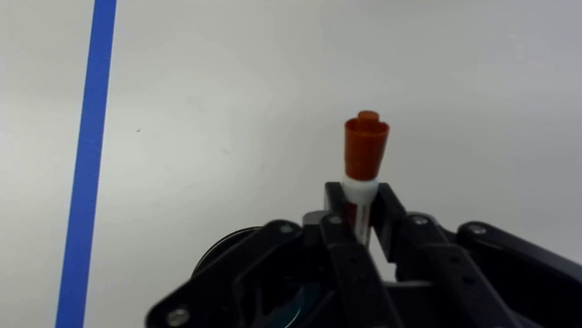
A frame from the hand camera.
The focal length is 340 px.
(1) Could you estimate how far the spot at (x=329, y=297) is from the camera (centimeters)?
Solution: 9.1
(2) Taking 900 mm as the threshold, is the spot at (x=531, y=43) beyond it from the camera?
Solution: No
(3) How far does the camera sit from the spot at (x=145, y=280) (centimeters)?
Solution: 32.1
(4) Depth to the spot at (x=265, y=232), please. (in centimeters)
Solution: 11.8
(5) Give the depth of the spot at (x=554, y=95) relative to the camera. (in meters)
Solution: 0.404
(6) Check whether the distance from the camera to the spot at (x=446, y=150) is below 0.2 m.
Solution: No
